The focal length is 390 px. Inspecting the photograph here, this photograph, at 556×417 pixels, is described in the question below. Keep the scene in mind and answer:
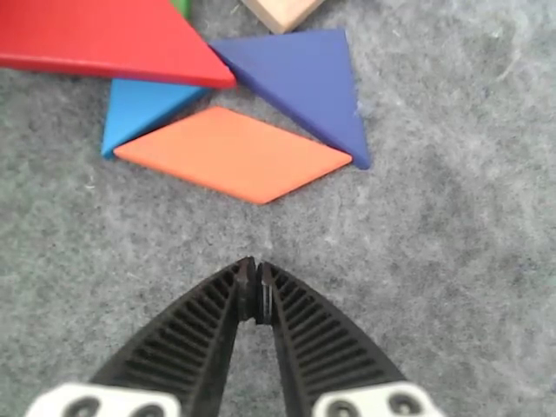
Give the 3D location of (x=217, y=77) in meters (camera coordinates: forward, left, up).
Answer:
(0.123, 0.018, 0.039)

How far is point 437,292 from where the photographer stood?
0.148m

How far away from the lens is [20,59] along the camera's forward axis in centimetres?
11.1

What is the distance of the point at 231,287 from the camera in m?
0.113

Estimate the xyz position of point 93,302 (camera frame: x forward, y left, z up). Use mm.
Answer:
(127, 58, -32)

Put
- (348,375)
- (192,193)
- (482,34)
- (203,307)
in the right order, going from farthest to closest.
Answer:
(482,34), (192,193), (203,307), (348,375)

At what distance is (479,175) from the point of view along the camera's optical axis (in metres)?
0.154

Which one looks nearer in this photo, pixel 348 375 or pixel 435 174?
pixel 348 375

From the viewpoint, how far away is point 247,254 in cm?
13.7

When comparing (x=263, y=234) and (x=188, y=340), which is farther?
(x=263, y=234)

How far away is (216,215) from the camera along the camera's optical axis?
135 millimetres

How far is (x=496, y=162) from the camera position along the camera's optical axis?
156 millimetres

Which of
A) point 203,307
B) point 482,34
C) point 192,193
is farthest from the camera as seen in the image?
point 482,34

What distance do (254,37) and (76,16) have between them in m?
0.053

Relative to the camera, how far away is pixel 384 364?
84 mm

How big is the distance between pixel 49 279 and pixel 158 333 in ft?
0.183

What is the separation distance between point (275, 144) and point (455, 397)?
0.115 metres

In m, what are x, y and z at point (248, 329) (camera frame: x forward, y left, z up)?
(0.135, 0.009, -0.043)

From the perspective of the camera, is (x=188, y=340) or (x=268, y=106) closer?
(x=188, y=340)

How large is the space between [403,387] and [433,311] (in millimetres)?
80

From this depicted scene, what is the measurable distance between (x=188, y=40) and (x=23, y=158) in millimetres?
64

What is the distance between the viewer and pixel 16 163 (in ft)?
0.410

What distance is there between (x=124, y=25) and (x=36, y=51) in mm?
25
